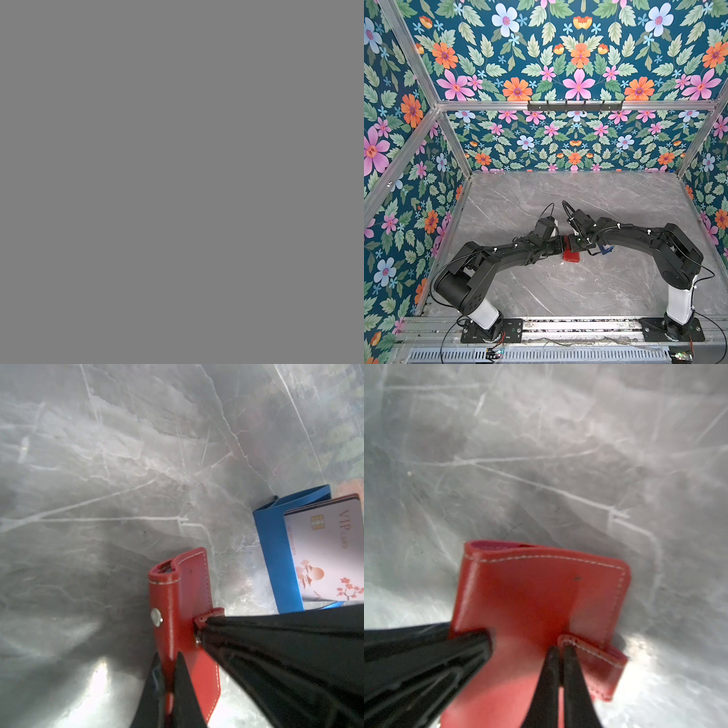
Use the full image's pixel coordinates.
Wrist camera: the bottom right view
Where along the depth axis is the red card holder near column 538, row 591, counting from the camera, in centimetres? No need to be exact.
9 cm.
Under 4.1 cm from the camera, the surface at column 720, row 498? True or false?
False.
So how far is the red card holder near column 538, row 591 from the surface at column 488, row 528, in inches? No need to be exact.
2 in.
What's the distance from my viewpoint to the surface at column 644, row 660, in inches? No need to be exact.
4 in.
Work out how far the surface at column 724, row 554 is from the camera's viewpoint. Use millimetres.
88 mm.
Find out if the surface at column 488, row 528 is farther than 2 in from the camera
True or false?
True.
